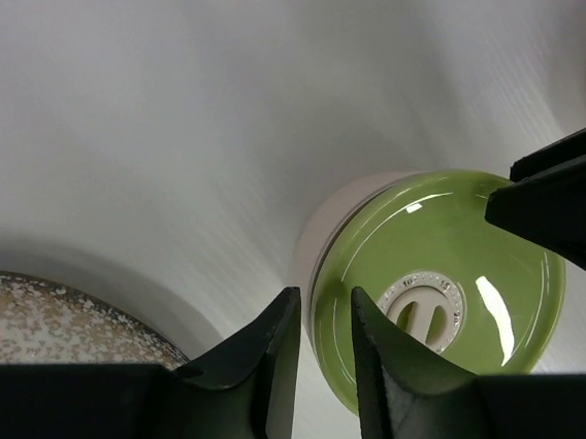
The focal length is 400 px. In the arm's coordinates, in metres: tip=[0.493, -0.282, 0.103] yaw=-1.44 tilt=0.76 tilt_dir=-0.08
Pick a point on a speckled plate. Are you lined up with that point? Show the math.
Speckled plate: at (40, 321)
Where the gripper would land if it went straight down: (321, 295)
Gap right in the image ≈ -0.128 m
Gap up in the image ≈ -0.023 m
Image right, in the arm's axes = (cos(yaw), sin(yaw)) = (cos(-1.44), sin(-1.44)) = (0.130, -0.991)
Image up, in the arm's axes = (-sin(yaw), cos(yaw)) = (0.991, 0.130)
Move = gap right × image right + gap up × image up = -0.128 × (0.130, -0.991) + (-0.023) × (0.991, 0.130) = (-0.039, 0.124) m
Target = tip + move = (0.493, -0.282) + (-0.039, 0.124) = (0.454, -0.158) m
Distance to move = √((-0.039)² + 0.124²) = 0.130 m
Lined up (within 0.02 m)? 0.130 ≥ 0.02, so no
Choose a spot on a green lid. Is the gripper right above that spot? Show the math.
Green lid: at (421, 239)
Where the gripper would land if it went straight down: (321, 295)
Gap right in the image ≈ 0.039 m
Gap up in the image ≈ 0.019 m
Image right, in the arm's axes = (cos(yaw), sin(yaw)) = (cos(-1.44), sin(-1.44)) = (0.130, -0.991)
Image up, in the arm's axes = (-sin(yaw), cos(yaw)) = (0.991, 0.130)
Move = gap right × image right + gap up × image up = 0.039 × (0.130, -0.991) + 0.019 × (0.991, 0.130) = (0.024, -0.036) m
Target = tip + move = (0.493, -0.282) + (0.024, -0.036) = (0.517, -0.318) m
Distance to move = √(0.024² + (-0.036)²) = 0.043 m
Lined up (within 0.02 m)? 0.043 ≥ 0.02, so no
